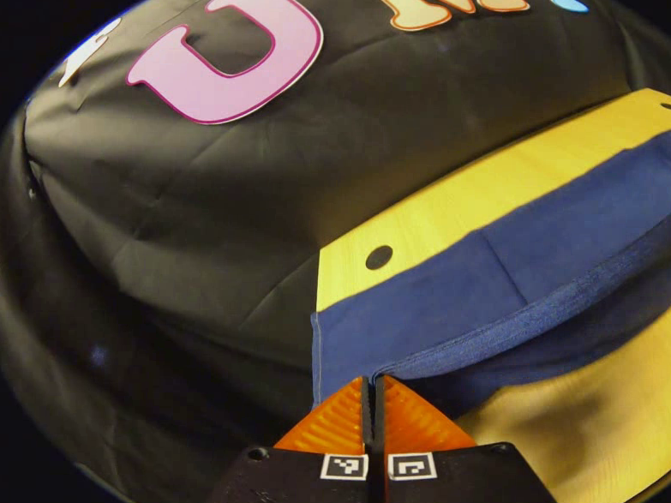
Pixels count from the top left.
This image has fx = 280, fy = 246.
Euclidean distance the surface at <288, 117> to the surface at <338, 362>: 42.4 centimeters
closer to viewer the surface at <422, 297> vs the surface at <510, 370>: the surface at <510, 370>
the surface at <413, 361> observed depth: 12.8 centimeters
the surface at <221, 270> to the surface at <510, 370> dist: 59.1 centimeters
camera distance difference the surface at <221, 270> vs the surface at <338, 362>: 25.2 centimeters
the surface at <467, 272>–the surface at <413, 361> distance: 22.5 centimeters
